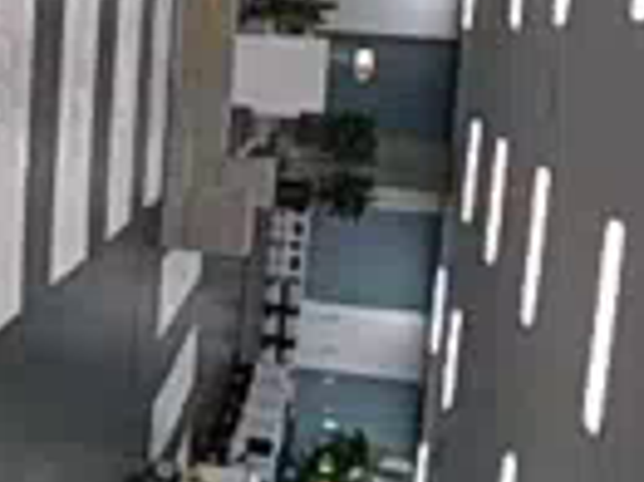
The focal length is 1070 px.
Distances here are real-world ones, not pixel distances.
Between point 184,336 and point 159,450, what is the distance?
1060 mm

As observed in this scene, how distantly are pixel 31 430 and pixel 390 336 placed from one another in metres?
11.135

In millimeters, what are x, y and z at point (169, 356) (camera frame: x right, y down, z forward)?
(-1102, 819, 7606)

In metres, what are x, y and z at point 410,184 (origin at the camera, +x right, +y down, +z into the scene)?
(1.118, -0.784, 14.809)

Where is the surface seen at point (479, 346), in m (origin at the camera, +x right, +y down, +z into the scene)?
(1.467, 1.013, 10.989)

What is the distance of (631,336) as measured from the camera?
6.022 metres

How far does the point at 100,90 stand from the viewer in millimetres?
4585

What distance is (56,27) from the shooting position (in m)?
3.816

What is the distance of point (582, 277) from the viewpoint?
286.59 inches

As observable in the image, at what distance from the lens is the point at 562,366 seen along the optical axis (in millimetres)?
7595

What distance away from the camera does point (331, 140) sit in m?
14.734

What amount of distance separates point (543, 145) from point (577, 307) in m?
1.917

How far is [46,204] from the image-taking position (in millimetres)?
3920

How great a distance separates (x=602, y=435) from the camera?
21.125 feet

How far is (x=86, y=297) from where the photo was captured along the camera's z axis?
4.797 meters

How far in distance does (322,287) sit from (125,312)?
9322 mm
